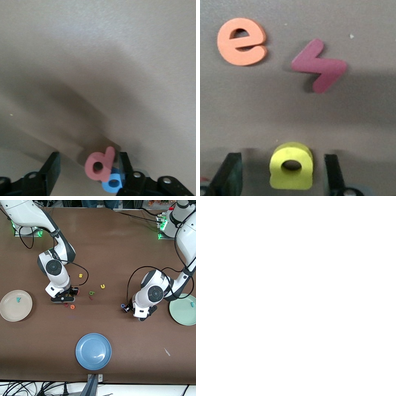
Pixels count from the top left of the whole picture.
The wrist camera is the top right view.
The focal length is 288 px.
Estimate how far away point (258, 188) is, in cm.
17.1
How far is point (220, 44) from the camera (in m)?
0.153
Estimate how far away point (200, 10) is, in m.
0.159
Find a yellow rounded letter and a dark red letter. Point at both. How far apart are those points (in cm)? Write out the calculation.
Yellow rounded letter: pixel (290, 166), depth ≈ 16.8 cm
Dark red letter: pixel (319, 65), depth ≈ 15.4 cm
Offset across the image ≈ 6.1 cm
Depth offset = 16.8 − 15.4 = 1.4 cm
Total distance = √(offset across the image² + depth offset²) = √(6.1² + 1.4²) = 6.3 cm
